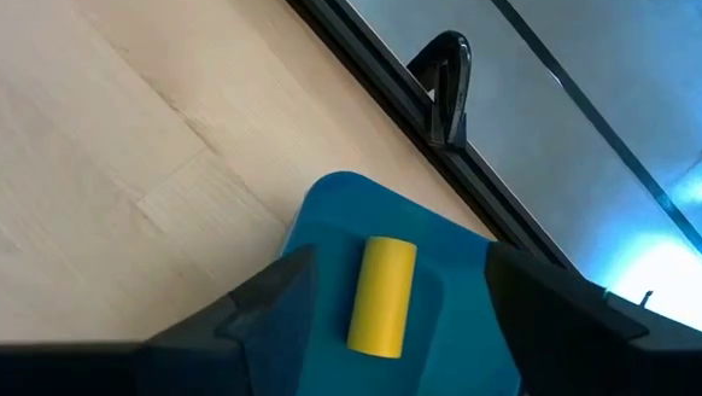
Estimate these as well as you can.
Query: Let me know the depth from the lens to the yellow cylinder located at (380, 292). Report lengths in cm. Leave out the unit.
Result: 21.4
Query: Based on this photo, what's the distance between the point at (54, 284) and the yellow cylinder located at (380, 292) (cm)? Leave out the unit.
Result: 15.7
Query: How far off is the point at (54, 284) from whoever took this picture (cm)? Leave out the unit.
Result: 18.3
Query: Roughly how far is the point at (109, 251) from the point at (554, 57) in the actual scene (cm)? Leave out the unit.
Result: 181.2
